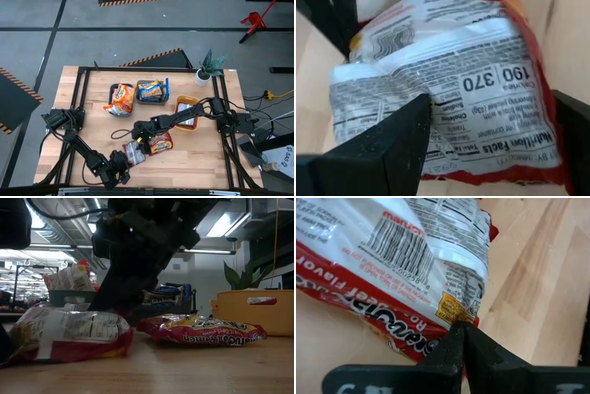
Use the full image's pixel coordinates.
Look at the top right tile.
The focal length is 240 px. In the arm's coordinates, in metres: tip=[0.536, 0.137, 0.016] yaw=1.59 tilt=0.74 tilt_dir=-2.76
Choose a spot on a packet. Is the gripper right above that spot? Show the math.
Packet: at (449, 96)
Spot straight below the gripper: (487, 107)
Gap right in the image ≈ -0.013 m
Gap up in the image ≈ 0.003 m
Image right, in the arm's axes = (cos(yaw), sin(yaw)) = (cos(1.59), sin(1.59)) = (-0.019, 1.000)
Image up, in the arm's axes = (-sin(yaw), cos(yaw)) = (-1.000, -0.019)
Move = gap right · image right + gap up · image up = -0.013 · (-0.019, 1.000) + 0.003 · (-1.000, -0.019) = (-0.003, -0.013) m
Target = tip + move = (0.536, 0.137) + (-0.003, -0.013) = (0.533, 0.124) m
Length of the move = √((-0.003)² + (-0.013)²) = 0.013 m
Lined up (within 0.02 m)? 0.013 < 0.02, so yes
